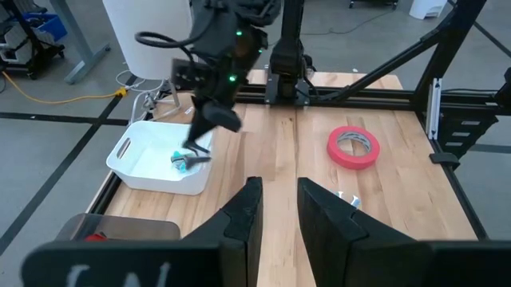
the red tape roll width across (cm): 11.7
